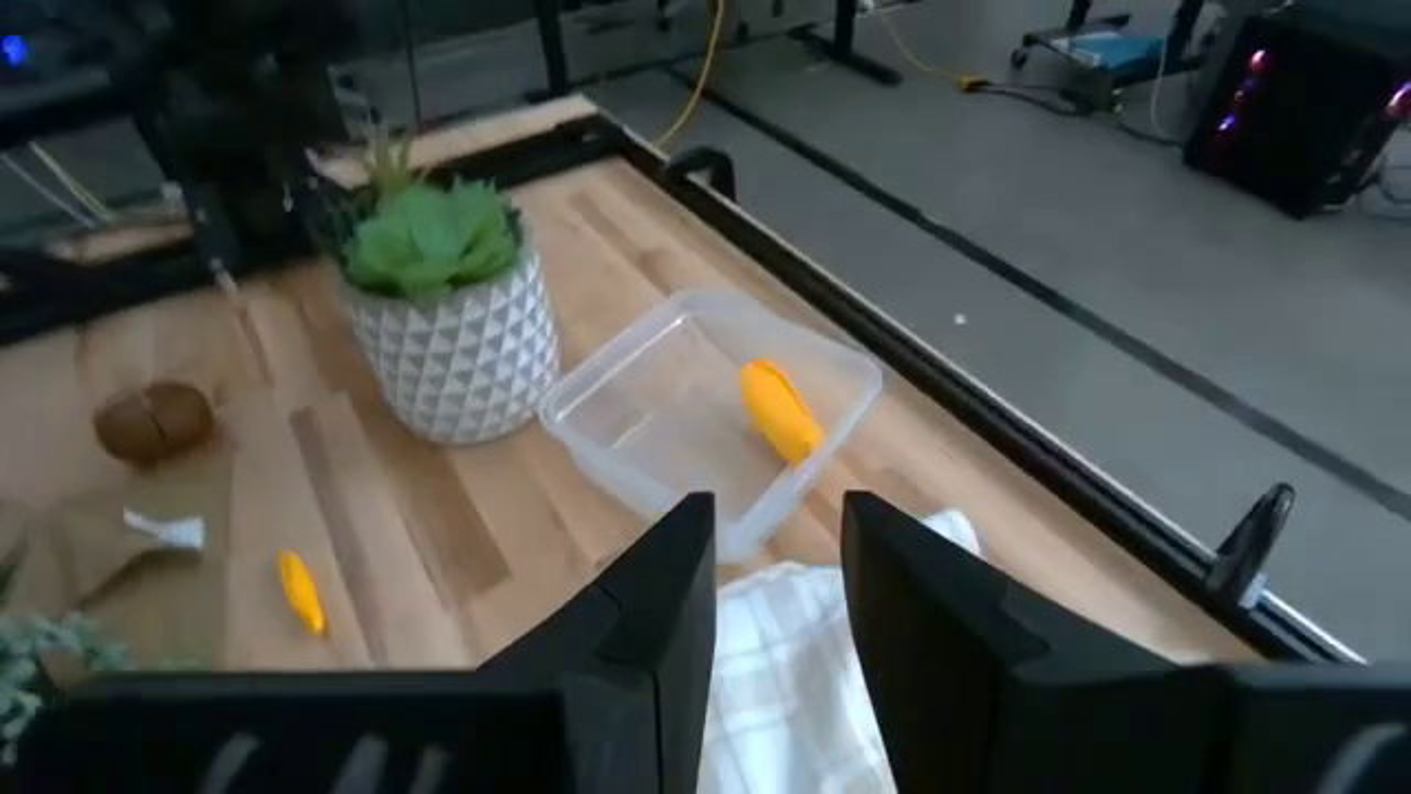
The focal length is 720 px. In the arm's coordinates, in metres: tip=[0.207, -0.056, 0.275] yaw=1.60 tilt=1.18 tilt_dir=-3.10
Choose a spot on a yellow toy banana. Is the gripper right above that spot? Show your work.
Yellow toy banana: pixel (781, 417)
Where the gripper would land: below the picture
Error right in the picture ≈ 0.020 m
Error up in the picture ≈ 0.273 m
Picture right, in the arm's axes = (cos(yaw), sin(yaw)) = (cos(1.60), sin(1.60)) = (-0.029, 1.000)
Picture up, in the arm's axes = (-sin(yaw), cos(yaw)) = (-1.000, -0.029)
Move = error right * picture right + error up * picture up = 0.020 * (-0.029, 1.000) + 0.273 * (-1.000, -0.029) = (-0.274, 0.012) m
Goal = tip + move = (0.207, -0.056) + (-0.274, 0.012) = (-0.067, -0.044) m
Distance to move = sqrt((-0.274)^2 + 0.012^2) = 0.274 m
Lined up (within 0.02 m)? 0.274 >= 0.02, so no
